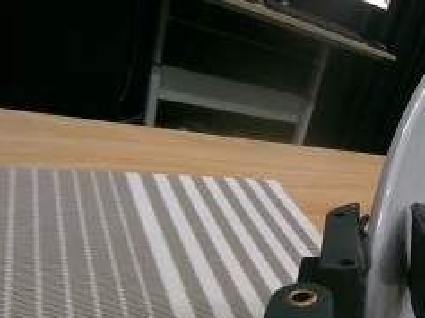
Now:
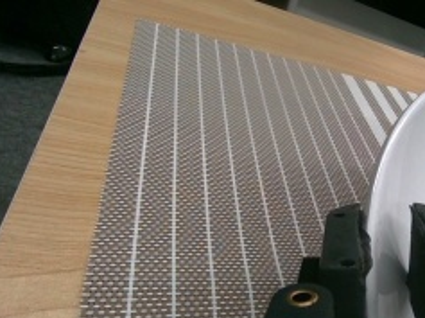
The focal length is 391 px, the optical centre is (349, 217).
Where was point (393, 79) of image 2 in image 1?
[190, 167]
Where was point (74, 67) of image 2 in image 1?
out of view
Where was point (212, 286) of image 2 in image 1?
out of view
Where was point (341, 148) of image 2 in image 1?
[97, 252]
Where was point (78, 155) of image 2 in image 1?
out of view
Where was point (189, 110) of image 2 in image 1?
out of view
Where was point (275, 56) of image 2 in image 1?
[45, 170]
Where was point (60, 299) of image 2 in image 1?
out of view
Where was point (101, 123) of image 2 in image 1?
out of view
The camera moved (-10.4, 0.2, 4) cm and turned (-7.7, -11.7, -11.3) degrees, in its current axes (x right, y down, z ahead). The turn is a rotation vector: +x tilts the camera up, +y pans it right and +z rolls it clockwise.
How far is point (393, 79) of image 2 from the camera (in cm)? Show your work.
Match in image 1: (190, 167)
Lens distortion: small
Without the rotation = (190, 167) rotated by (7.7, 11.7, 11.3) degrees = (291, 95)
Parallax in x = 291 - 393 = -102 px
Pixels from centre = 291 - 349 = -58 px
Depth = (focal length * move right - pixels from centre * move ahead) / parallax = (391 * (-10.4) - (-58) * 4) / (-102) = (-4066.4 - (-232)) / (-102) = -3834.4 / (-102) = 37.6 cm
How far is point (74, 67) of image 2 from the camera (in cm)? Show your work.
Match in image 1: out of view, so can't triangulate
Depth by eye: about 19.6 cm
